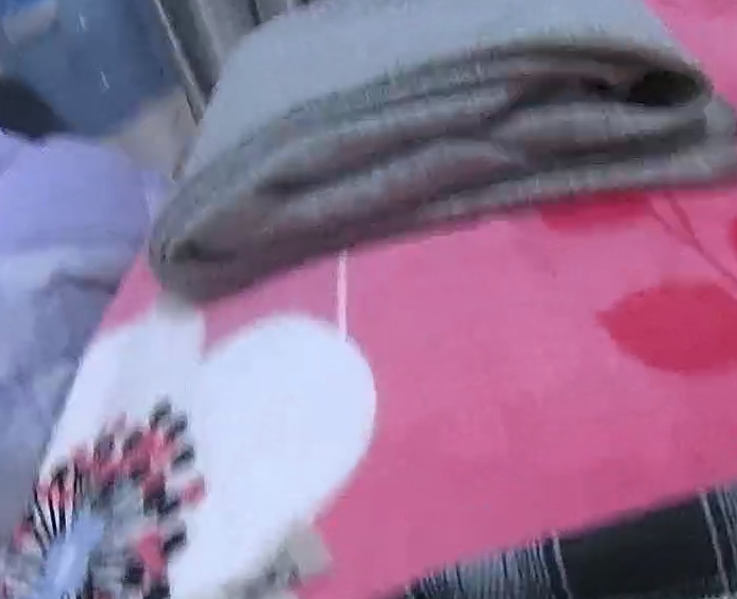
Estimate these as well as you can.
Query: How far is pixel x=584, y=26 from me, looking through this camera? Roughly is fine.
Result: 0.30 m
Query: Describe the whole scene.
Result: A folded grey cloth item rests on a pink fabric printed with a large white flower and red leaf shapes. A pale purple, soft-looking item is at the left, and a dark strip with light lines runs along the lower right. The picture is blurry, and the background at the top left is hard to make out.
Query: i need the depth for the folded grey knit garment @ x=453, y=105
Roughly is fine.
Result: 0.30 m
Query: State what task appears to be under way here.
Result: probably folding laundry
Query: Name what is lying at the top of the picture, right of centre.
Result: a folded grey cloth item
